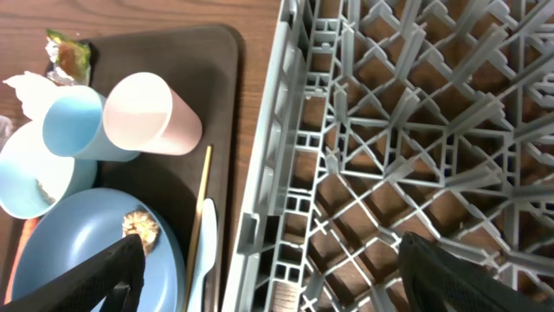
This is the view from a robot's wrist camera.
**Would the fingertips stop short of being level with the blue plate seen at (78, 230) if the gripper moved 40cm the way it points?
a. Yes
b. No**
b

**Toward the blue plate seen at (78, 230), does the pink cup seen at (152, 125) need to move up or down in the image?
a. down
b. up**
a

**Horizontally, is the blue plate seen at (78, 230) to the left or right of the gripper in the frame?
a. right
b. left**
b

**right or left: which way should the pink cup seen at (152, 125) be moved, in this photo, to come into line with the gripper?
a. left
b. right**
b

**Looking at this image, if the gripper moves 11cm forward, will the fingertips stop short of the pink cup seen at (152, 125)?
a. Yes
b. No**
a

